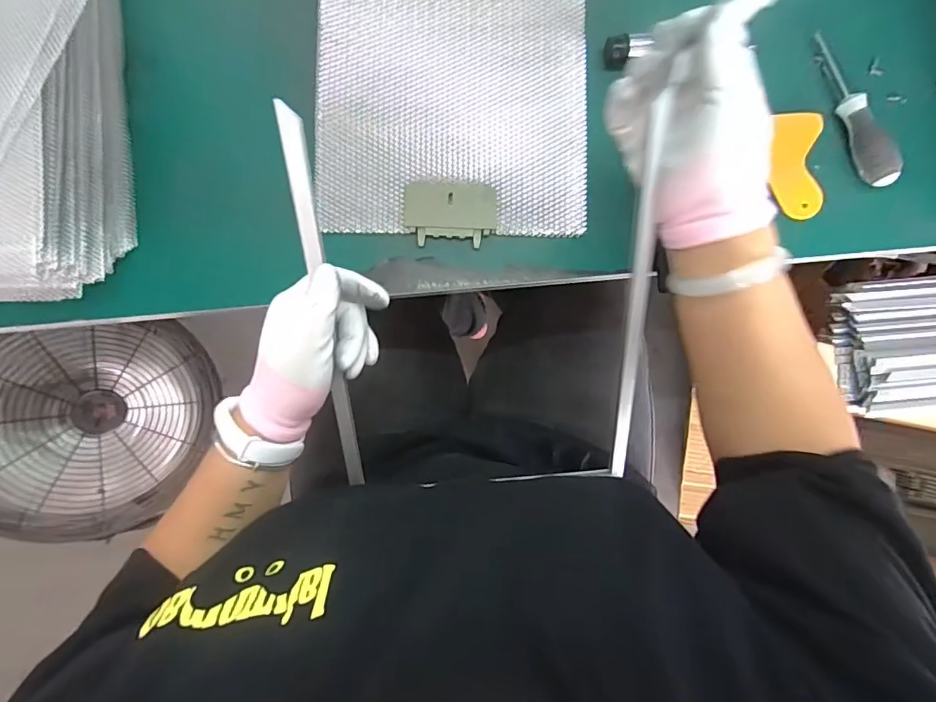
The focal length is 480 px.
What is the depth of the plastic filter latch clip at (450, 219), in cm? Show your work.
Edge pixels: (402, 215), (497, 215)
Real size parallel to the image plane ~ 9.0 cm
Size in the image = 497 - 402 = 95 px
Distance from the camera = focal length * real size / size in the image = 480 * 9.0 / 95 = 45.5 cm
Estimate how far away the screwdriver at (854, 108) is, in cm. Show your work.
Edge pixels: (814, 34), (889, 186)
Real size parallel to the image plane ~ 15.8 cm
Size in the image = sqrt((889 - 814)**2 + (186 - 34)**2) = 169 px
Distance from the camera = focal length * real size / size in the image = 480 * 15.8 / 169 = 44.9 cm
